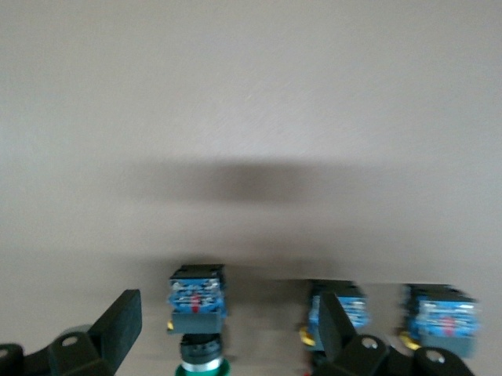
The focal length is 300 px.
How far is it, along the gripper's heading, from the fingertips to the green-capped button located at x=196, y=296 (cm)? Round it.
Roughly 4 cm ahead of the tips.
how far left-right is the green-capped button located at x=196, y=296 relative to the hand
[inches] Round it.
1 in left.
